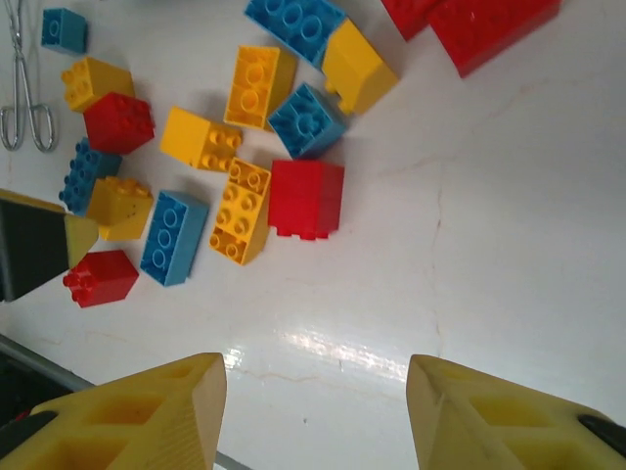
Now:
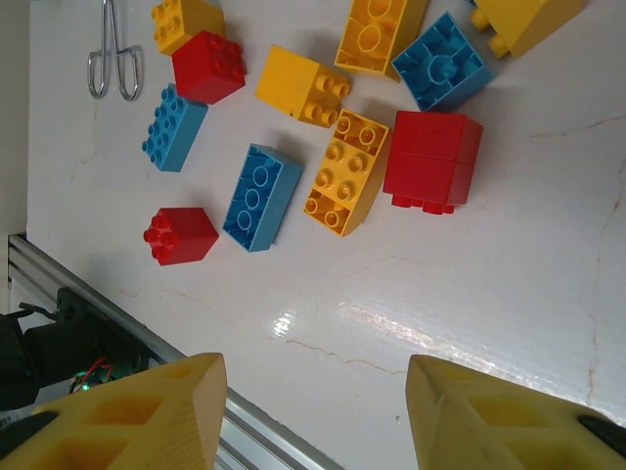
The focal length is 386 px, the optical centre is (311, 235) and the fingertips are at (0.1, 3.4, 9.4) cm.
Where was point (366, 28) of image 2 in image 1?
[246, 93]
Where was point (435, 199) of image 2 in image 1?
[308, 229]
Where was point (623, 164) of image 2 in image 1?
[440, 192]
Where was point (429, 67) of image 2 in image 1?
[298, 123]
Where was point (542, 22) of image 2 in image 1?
[369, 90]
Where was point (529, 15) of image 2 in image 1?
[357, 87]
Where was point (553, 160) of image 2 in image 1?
[395, 191]
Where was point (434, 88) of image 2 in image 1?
[302, 140]
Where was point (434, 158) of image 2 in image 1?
[303, 196]
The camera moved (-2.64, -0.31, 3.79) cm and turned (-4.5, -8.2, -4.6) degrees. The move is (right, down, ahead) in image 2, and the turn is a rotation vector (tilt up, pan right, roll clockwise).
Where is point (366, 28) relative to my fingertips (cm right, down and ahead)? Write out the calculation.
Same point in image 1: (246, 93)
Lens distortion: small
Without the rotation = (246, 93) rotated by (4.5, 8.2, 4.6) degrees = (314, 57)
Parallax in x = 314 − 366 = -52 px
Pixels from centre = 314 − 311 = 3 px
Depth = (focal length × move right − pixels from centre × move ahead) / parallax = (386 × (-2.64) − 3 × 3.79) / (-52) = (-1019.04 − 11.37) / (-52) = -1030.41 / (-52) = 19.8 cm
Right of the camera = (x − centre x) × depth / focal length = (366 − 311) × 19.8 / 386 = 2.8 cm
Down from the camera = (y − centre y) × depth / focal length = (28 − 235) × 19.8 / 386 = -10.6 cm
Offset = (right, down, depth) − fingertips = (2.8, -10.6, 19.8) − (0.1, 3.4, 9.4) = (2.7, -14.0, 10.4) cm
Would closing now pinch that exact spot? no
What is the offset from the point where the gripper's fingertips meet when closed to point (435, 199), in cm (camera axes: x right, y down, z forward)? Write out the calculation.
Same point in image 1: (308, 229)
Lens distortion: small
Without the rotation = (308, 229) rotated by (4.5, 8.2, 4.6) degrees = (365, 200)
Parallax in x = 365 − 435 = -70 px
Pixels from centre = 365 − 311 = 54 px
Depth = (focal length × move right − pixels from centre × move ahead) / parallax = (386 × (-2.64) − 54 × 3.79) / (-70) = (-1019.04 − 204.66) / (-70) = -1223.7 / (-70) = 17.5 cm
Right of the camera = (x − centre x) × depth / focal length = (435 − 311) × 17.5 / 386 = 5.6 cm
Down from the camera = (y − centre y) × depth / focal length = (199 − 235) × 17.5 / 386 = -1.6 cm
Offset = (right, down, depth) − fingertips = (5.6, -1.6, 17.5) − (0.1, 3.4, 9.4) = (5.5, -5.0, 8.1) cm
Would closing now pinch that exact spot? no
